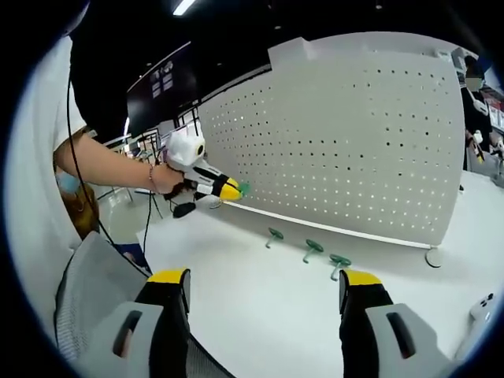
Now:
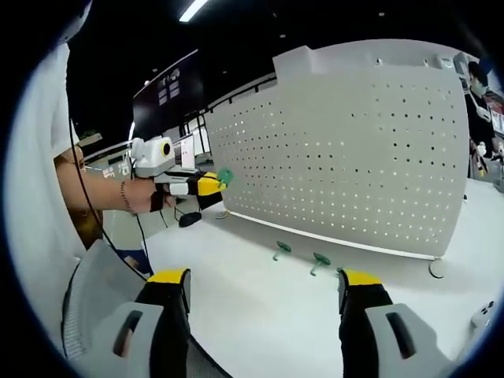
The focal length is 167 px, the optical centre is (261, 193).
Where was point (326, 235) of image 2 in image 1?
[319, 222]
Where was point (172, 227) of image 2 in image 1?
[167, 219]
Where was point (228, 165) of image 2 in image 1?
[221, 154]
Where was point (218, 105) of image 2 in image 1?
[213, 97]
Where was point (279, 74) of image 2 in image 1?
[274, 65]
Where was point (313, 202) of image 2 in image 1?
[305, 189]
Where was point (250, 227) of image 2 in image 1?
[243, 215]
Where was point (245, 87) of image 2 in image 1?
[240, 78]
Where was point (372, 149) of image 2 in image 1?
[363, 133]
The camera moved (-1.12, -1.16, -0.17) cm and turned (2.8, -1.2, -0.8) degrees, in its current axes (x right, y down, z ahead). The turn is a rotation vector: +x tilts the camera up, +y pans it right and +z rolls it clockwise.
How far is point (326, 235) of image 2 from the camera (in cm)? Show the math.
Same point in image 1: (319, 222)
Lens distortion: too large to triangulate
Estimated depth ≈ 37.6 cm
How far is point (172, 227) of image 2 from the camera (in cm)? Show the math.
Same point in image 1: (167, 219)
Lens distortion: too large to triangulate
Estimated depth ≈ 58.9 cm
